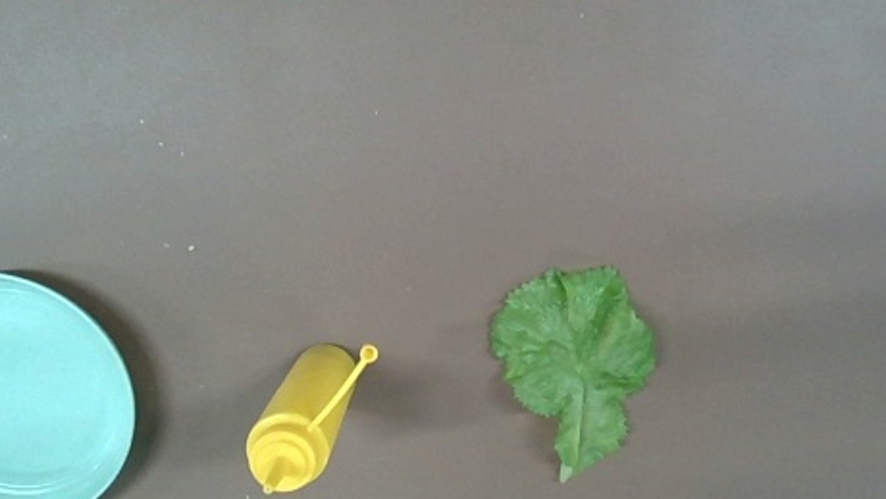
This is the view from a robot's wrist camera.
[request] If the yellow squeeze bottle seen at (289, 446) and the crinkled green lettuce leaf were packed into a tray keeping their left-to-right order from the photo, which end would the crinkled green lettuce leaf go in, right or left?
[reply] right
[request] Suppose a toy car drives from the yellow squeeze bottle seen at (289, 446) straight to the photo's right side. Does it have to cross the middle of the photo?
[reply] yes
